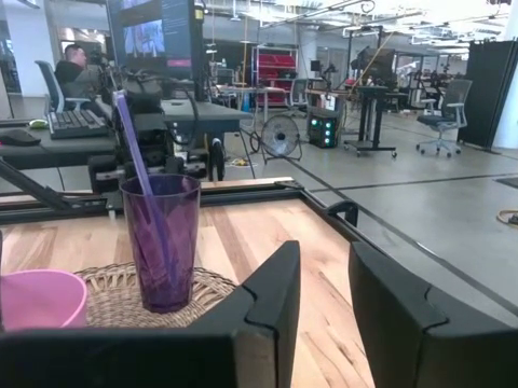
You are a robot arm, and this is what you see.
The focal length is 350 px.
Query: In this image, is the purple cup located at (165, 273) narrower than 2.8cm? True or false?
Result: False
